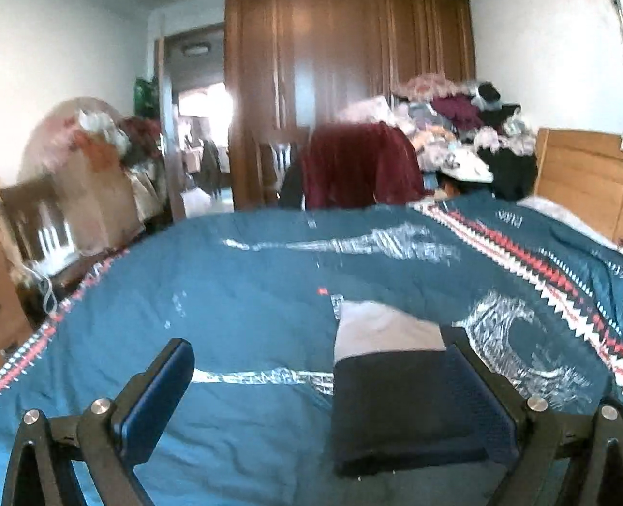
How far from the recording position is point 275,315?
64.5 cm

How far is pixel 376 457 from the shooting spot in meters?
0.299

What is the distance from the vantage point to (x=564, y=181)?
40.93 inches

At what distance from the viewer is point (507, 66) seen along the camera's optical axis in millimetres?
1421

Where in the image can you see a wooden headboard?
(614,195)

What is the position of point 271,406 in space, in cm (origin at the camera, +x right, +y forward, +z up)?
(-6.4, 41.5, -23.6)

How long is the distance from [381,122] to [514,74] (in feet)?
3.431

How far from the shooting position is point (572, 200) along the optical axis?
981 millimetres

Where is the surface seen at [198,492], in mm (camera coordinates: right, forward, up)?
(-144, 262, -295)

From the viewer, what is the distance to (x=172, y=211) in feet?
8.026

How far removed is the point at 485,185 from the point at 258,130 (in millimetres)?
1585

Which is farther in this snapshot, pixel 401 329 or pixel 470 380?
pixel 401 329

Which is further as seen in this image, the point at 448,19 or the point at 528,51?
the point at 448,19

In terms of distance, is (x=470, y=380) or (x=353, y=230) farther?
(x=353, y=230)

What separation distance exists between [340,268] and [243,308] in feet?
1.022

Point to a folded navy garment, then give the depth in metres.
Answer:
(396, 412), 0.362 metres

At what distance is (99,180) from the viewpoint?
1430mm

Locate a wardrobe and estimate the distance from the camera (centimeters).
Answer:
[348, 89], 198.4 centimeters

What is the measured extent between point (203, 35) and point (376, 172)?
7.875 feet

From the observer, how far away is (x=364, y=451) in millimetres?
309

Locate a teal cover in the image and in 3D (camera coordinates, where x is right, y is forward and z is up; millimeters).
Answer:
(226,301), at (-206, 695, -117)
